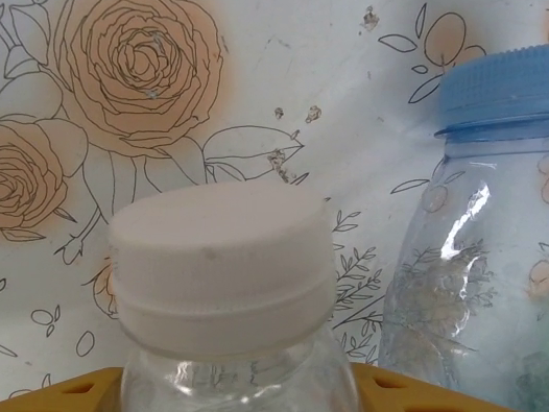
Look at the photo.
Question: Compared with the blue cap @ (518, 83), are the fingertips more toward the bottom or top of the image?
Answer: Bottom.

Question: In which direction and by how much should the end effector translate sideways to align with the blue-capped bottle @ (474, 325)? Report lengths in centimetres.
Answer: 8.2 cm to the right.

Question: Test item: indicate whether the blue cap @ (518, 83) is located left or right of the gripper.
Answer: Right.

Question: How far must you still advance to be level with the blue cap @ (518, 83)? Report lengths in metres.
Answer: ~0.020 m.

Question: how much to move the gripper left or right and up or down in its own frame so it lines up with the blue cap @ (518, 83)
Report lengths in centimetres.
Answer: 5.8 cm to the right and 6.3 cm up.

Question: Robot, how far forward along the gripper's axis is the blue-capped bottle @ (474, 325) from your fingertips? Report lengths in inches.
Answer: ~1.7 in.

